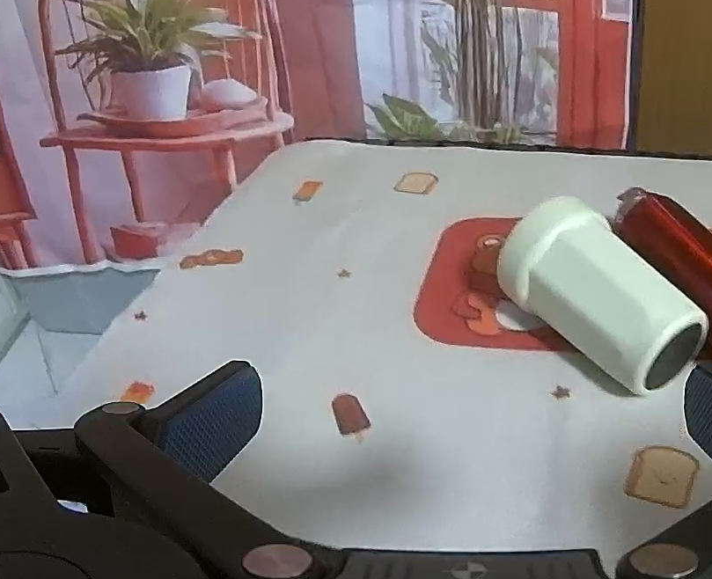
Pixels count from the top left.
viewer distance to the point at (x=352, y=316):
47.9 cm.
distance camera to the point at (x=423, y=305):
47.8 cm.
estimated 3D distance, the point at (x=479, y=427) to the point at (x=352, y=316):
13.8 cm.
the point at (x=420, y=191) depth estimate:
61.3 cm.
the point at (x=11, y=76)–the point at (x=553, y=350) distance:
88.4 cm.
